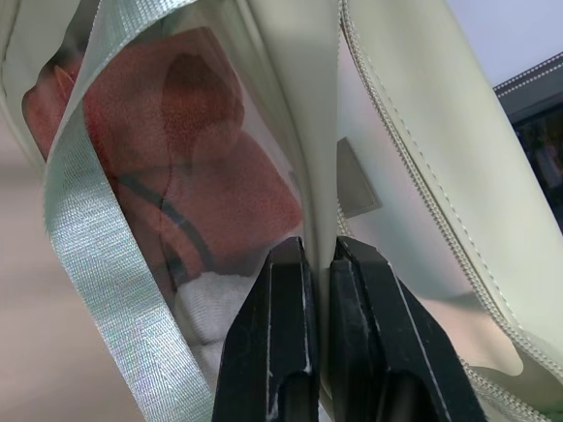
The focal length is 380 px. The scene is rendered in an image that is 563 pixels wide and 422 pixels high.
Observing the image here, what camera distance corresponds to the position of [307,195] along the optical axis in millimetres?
70

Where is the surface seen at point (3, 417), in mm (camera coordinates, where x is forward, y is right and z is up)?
(139, -103, -77)

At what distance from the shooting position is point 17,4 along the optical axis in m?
0.122

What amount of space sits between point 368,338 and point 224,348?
0.079 ft

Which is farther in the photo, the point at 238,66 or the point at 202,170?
the point at 202,170

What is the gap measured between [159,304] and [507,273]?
102 millimetres

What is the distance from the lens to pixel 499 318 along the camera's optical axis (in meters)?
0.109

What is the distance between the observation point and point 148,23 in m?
0.066

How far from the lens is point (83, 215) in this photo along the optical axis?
111 millimetres

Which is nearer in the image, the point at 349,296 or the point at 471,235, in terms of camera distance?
the point at 349,296

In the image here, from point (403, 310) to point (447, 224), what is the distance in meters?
0.054

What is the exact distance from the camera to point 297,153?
6.9 centimetres

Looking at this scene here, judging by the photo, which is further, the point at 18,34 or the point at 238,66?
the point at 18,34

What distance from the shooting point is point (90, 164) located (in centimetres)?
11.0

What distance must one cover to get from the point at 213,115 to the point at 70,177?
48mm

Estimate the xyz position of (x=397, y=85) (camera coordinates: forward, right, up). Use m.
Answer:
(0.113, 0.034, 0.037)

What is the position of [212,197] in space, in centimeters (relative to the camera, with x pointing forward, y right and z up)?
(13.4, -2.4, 0.5)

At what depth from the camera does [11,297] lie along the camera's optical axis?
0.491ft

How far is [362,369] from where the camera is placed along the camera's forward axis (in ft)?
0.203

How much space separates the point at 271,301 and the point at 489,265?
0.074m

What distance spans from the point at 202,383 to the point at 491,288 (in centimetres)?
8.9
